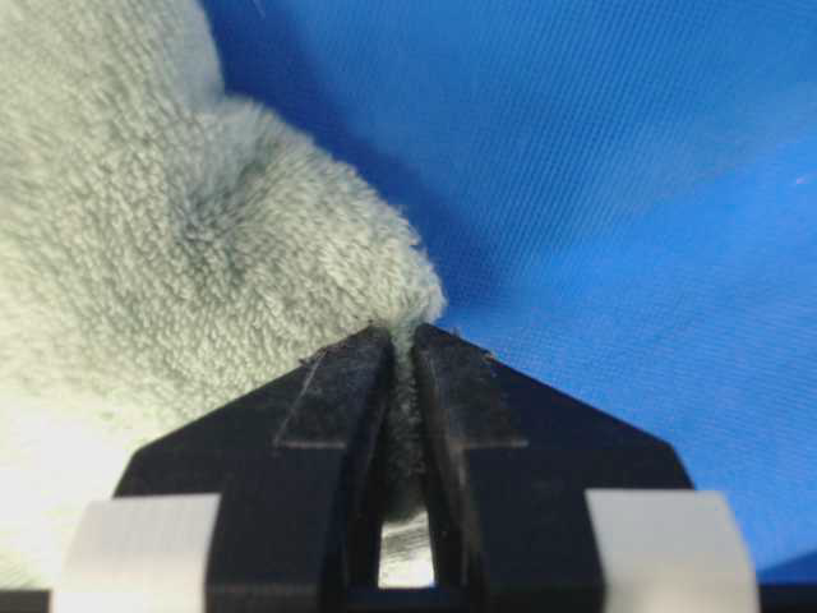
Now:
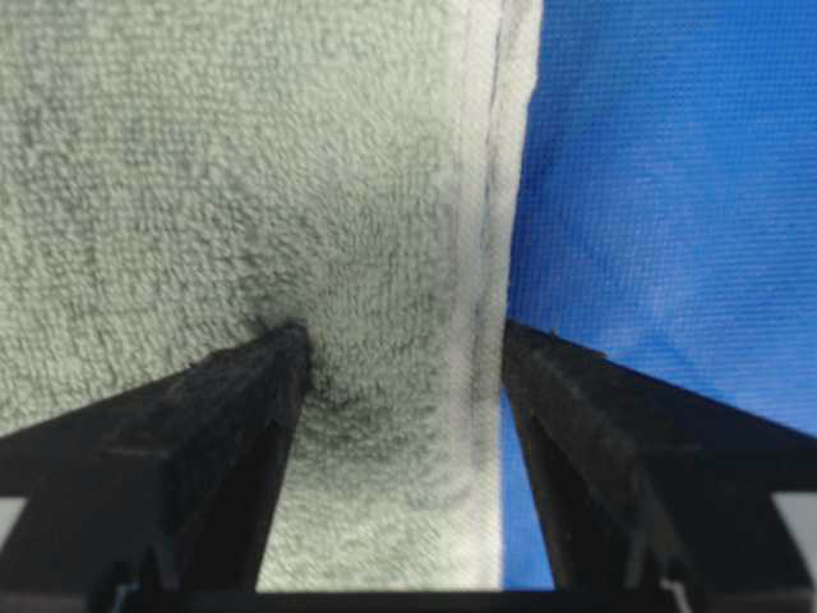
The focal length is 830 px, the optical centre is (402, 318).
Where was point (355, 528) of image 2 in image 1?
out of view
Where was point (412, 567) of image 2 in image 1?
out of view
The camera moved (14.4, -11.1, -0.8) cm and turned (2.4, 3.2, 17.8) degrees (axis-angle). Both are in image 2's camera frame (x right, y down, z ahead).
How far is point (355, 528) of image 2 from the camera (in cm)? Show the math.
Match in image 1: out of view, so can't triangulate
Estimated depth ≈ 16.2 cm
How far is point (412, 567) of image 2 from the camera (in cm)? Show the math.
Match in image 1: out of view, so can't triangulate
Estimated depth ≈ 16.4 cm
